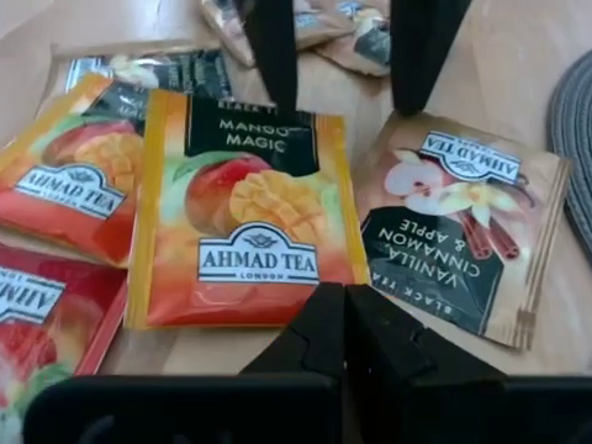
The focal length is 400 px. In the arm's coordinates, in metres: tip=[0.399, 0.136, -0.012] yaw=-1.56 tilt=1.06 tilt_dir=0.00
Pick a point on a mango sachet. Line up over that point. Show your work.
Mango sachet: pixel (239, 222)
Going straight down, the gripper lands at: (341, 292)
Gap right in the picture ≈ -0.028 m
Gap up in the picture ≈ 0.014 m
Picture right, in the arm's axes = (cos(yaw), sin(yaw)) = (cos(-1.56), sin(-1.56)) = (0.011, -1.000)
Picture up, in the arm's axes = (-sin(yaw), cos(yaw)) = (1.000, 0.011)
Move = gap right × picture right + gap up × picture up = -0.028 × (0.011, -1.000) + 0.014 × (1.000, 0.011) = (0.014, 0.028) m
Target = tip + move = (0.399, 0.136) + (0.014, 0.028) = (0.413, 0.164) m
Length of the move = √(0.014² + 0.028²) = 0.031 m
Lined up before the move (within 0.02 m)? 0.031 ≥ 0.02, so no
